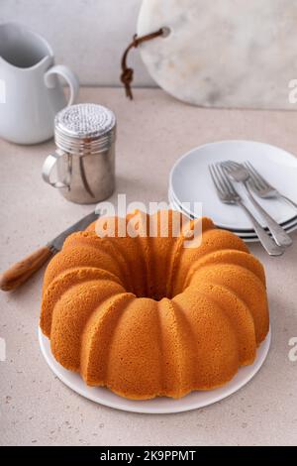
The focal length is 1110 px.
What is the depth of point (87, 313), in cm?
115.6
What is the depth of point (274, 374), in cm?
119.6
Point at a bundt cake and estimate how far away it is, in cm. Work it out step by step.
Position in the image: (153, 308)
Edge pixels: (43, 306), (266, 308)
Apparent span = √((266 - 43)² + (308 - 306)²) = 223 px
True span ≈ 23.4 cm
Depth = focal length · true span / apparent span = 1110 · 23.4 / 223 = 116.5 cm
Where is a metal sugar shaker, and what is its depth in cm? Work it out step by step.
Position in the image: (83, 154)
Edge pixels: (79, 203), (87, 103)
Apparent span = √((87 - 79)² + (203 - 103)²) = 100 px
True span ≈ 12.4 cm
Depth = focal length · true span / apparent span = 1110 · 12.4 / 100 = 137.6 cm
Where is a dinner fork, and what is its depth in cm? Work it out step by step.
Position in the image: (237, 199)
Edge pixels: (209, 165), (278, 255)
Apparent span = √((278 - 209)² + (255 - 165)²) = 113 px
True span ≈ 14.3 cm
Depth = focal length · true span / apparent span = 1110 · 14.3 / 113 = 140.5 cm
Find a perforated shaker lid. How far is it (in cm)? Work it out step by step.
Position in the image: (85, 121)
Edge pixels: (54, 122), (115, 119)
Apparent span = √((115 - 54)² + (122 - 119)²) = 61 px
True span ≈ 7.5 cm
Depth = focal length · true span / apparent span = 1110 · 7.5 / 61 = 136.5 cm
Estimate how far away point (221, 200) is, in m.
1.40
